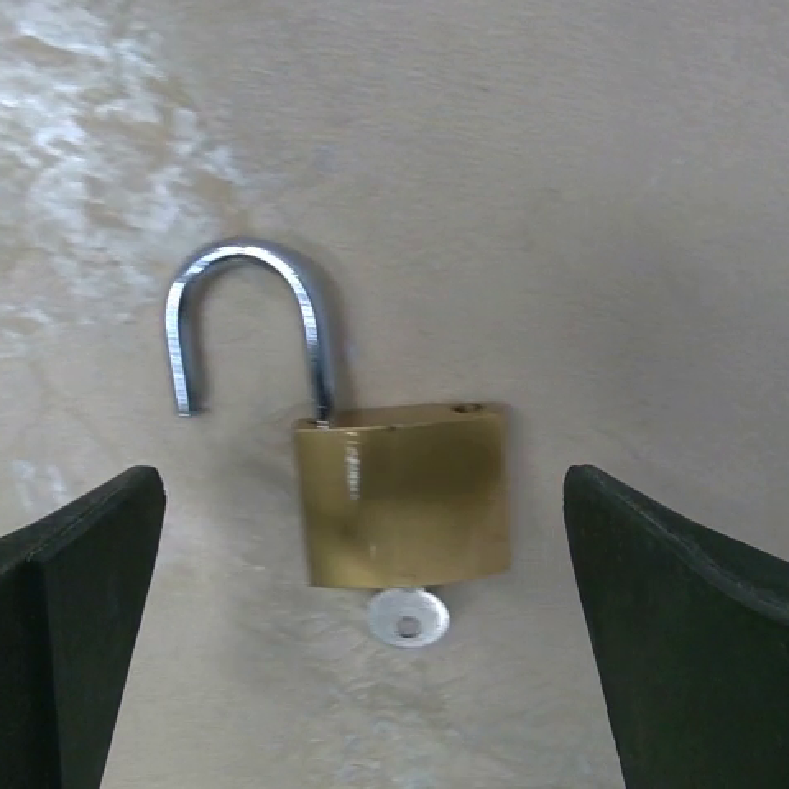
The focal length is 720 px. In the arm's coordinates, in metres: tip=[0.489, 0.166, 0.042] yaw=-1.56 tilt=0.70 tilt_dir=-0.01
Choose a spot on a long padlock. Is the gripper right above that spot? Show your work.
Long padlock: pixel (401, 475)
Where the gripper would land: (362, 463)
Error right in the image: about 0.009 m
Error up in the image: about -0.003 m
Image right, in the arm's axes = (cos(yaw), sin(yaw)) = (cos(-1.56), sin(-1.56)) = (0.011, -1.000)
Image up, in the arm's axes = (-sin(yaw), cos(yaw)) = (1.000, 0.011)
Move = error right * image right + error up * image up = 0.009 * (0.011, -1.000) + (-0.003) * (1.000, 0.011) = (-0.003, -0.009) m
New position = tip + move = (0.489, 0.166) + (-0.003, -0.009) = (0.486, 0.157) m
Length of the move = sqrt((-0.003)^2 + (-0.009)^2) = 0.009 m
Lined up (within 0.02 m)? 0.009 < 0.02, so yes
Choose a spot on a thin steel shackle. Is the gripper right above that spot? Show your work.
Thin steel shackle: pixel (227, 253)
Where the gripper would land: (362, 463)
Error right in the image: about -0.031 m
Error up in the image: about 0.046 m
Image right, in the arm's axes = (cos(yaw), sin(yaw)) = (cos(-1.56), sin(-1.56)) = (0.011, -1.000)
Image up, in the arm's axes = (-sin(yaw), cos(yaw)) = (1.000, 0.011)
Move = error right * image right + error up * image up = -0.031 * (0.011, -1.000) + 0.046 * (1.000, 0.011) = (0.046, 0.032) m
New position = tip + move = (0.489, 0.166) + (0.046, 0.032) = (0.535, 0.198) m
Length of the move = sqrt(0.046^2 + 0.032^2) = 0.056 m
Lined up (within 0.02 m)? 0.056 >= 0.02, so no
